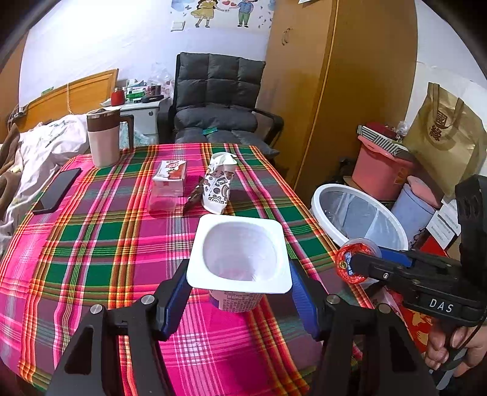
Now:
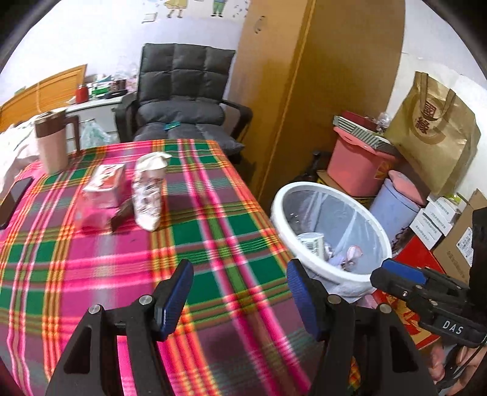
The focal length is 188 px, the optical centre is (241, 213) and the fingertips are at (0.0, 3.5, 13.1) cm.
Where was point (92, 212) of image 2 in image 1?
[158, 199]
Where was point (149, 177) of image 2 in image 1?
[223, 170]
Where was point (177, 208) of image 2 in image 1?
[235, 200]
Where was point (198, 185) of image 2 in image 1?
[250, 182]
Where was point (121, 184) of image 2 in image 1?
[185, 177]
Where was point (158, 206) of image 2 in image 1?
[227, 195]
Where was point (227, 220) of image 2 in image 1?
[278, 210]
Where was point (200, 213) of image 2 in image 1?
[256, 204]
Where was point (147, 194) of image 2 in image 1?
[217, 185]
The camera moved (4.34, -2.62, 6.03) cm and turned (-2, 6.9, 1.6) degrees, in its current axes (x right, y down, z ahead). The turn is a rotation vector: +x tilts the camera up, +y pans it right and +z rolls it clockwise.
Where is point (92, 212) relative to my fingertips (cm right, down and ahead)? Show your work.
Match in image 1: (158, 199)
Lens distortion: too large to triangulate
Estimated depth ≈ 20.6 cm
Right of the camera ≈ -21.4 cm
Down from the camera ≈ -0.1 cm
From the fingertips = (right, down, depth) - fingertips = (-21.4, -0.1, 20.6) - (0.0, 3.5, 13.1) = (-21.4, -3.6, 7.5) cm
Between the fingers? no
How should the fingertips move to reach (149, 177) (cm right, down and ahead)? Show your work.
Match in image 1: (223, 170)
Lens distortion: too large to triangulate
Estimated depth ≈ 18.1 cm
Right of the camera ≈ -9.8 cm
Down from the camera ≈ -3.9 cm
From the fingertips = (right, down, depth) - fingertips = (-9.8, -3.9, 18.1) - (0.0, 3.5, 13.1) = (-9.8, -7.4, 5.0) cm
Between the fingers? no
